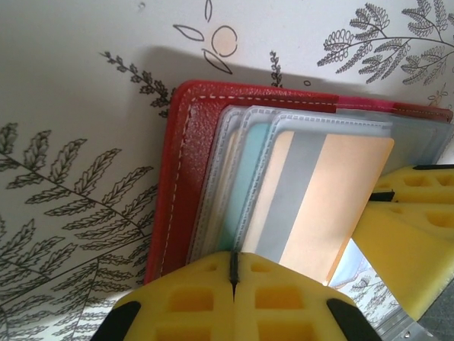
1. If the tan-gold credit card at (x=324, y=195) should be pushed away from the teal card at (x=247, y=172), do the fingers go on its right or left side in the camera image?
left
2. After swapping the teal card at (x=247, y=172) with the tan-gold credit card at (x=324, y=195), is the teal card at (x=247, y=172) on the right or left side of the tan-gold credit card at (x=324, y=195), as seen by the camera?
right
